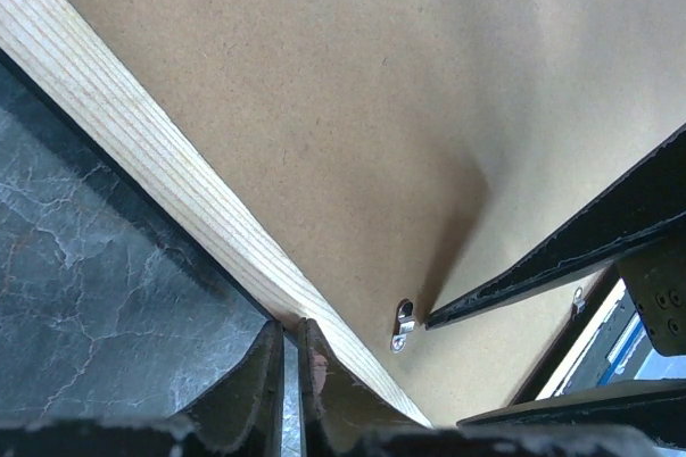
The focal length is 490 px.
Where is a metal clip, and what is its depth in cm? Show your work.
Location: (403, 315)
Opposite edges: (399, 351), (408, 300)
Span in pixels = √((408 − 399)² + (351 − 300)²) = 52 px
Physical span ≈ 2.2 cm
Depth = focal length × physical span / span in pixels = 490 × 2.2 / 52 = 20.7 cm
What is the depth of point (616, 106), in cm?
23.7
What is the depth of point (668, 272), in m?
0.162
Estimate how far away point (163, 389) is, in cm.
15.2
